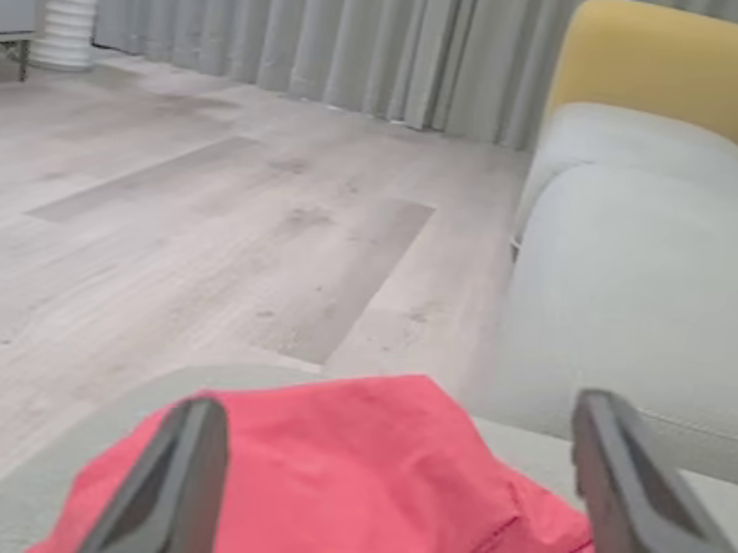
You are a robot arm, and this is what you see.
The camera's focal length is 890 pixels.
Question: What's the difference between how far point 561,31 is and how far point 608,13 is from the camera, in metres? Number only.
Answer: 0.82

Question: please estimate depth for point 606,89
Give it in metres. Number only.
Answer: 2.85

Question: Of point 376,550 and point 292,116, which lies nearer to the camera?
Answer: point 376,550

Question: Point 488,67 and point 158,153: which one is nearer to the camera?
Answer: point 158,153

Question: What distance is there between point 561,31 and point 606,89, in metres? Number only.
Answer: 0.90

Question: Give an estimate of the distance between point 608,13 and point 488,67. Give it in metres. Number only.
Answer: 0.95

Question: Distance of point 376,550 relative to point 292,116, in metres? Number only.
Answer: 3.21

